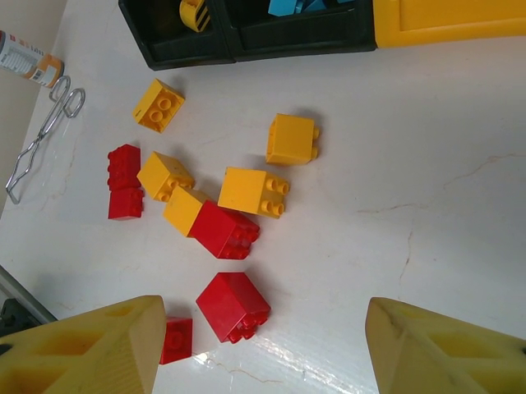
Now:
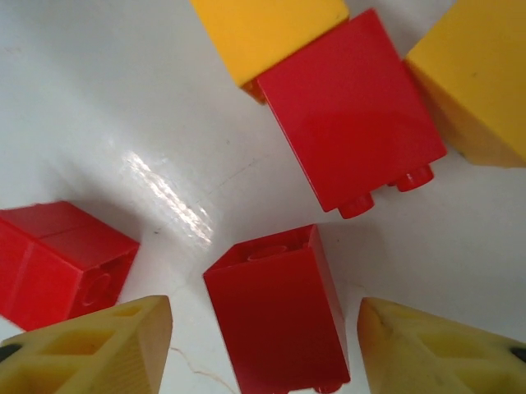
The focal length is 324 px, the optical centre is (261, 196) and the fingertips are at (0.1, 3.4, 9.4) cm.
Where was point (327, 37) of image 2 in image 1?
[199, 213]
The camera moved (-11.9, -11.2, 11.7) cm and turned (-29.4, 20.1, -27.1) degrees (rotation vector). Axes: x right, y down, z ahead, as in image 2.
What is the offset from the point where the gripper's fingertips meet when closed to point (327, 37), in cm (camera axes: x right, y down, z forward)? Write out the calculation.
Match in image 1: (199, 213)
Lens distortion: small
With the camera's turn undone = (199, 213) rotated by (29.4, -20.1, 27.1) degrees = (94, -47)
Disparity in x = 94 - 327 = -233 px
Pixels from centre = 94 - 261 = -167 px
Depth = (focal length * move right - pixels from centre * move ahead) / disparity = (324 * (-11.9) - (-167) * 11.7) / (-233) = (-3855.6 - (-1953.9)) / (-233) = -1901.7 / (-233) = 8.2 cm
Right of the camera = (x - centre x) * depth / focal length = (327 - 261) * 8.2 / 324 = 1.7 cm
Down from the camera = (y - centre y) * depth / focal length = (37 - 196) * 8.2 / 324 = -4.0 cm
Offset = (right, down, depth) - fingertips = (1.7, -4.0, 8.2) - (0.1, 3.4, 9.4) = (1.6, -7.4, -1.2) cm
Between the fingers? no
